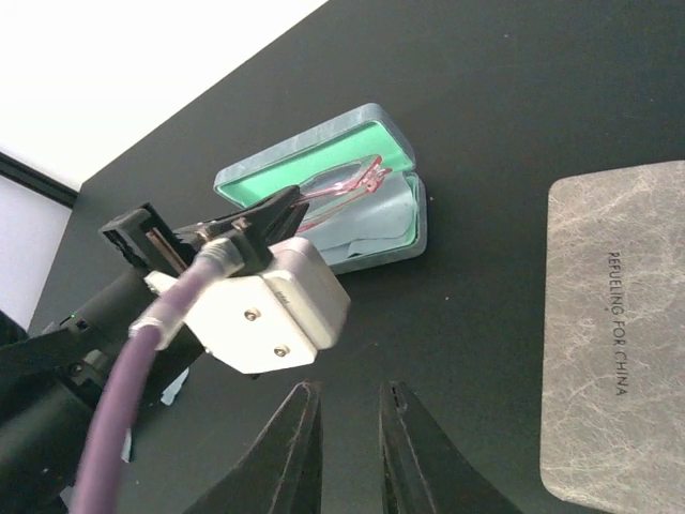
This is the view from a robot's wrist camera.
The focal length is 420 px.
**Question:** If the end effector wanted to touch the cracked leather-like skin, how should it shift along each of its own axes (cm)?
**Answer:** 10.7 centimetres right, 6.9 centimetres down, 4.8 centimetres forward.

